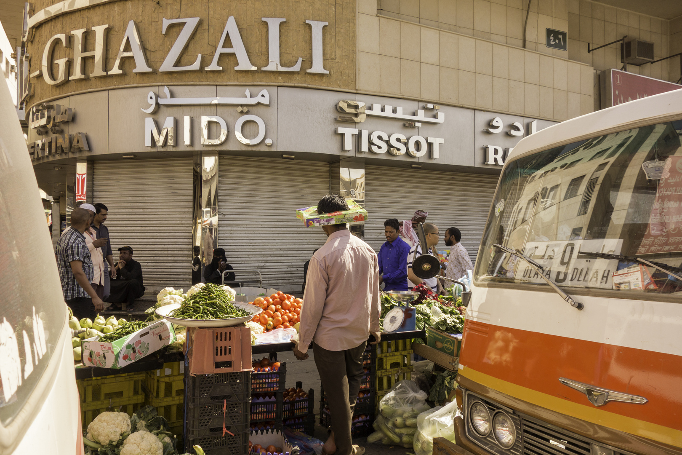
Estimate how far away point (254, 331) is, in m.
4.301
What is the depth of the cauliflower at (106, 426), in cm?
322.5
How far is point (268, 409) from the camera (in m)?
3.936
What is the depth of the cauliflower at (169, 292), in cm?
497.7
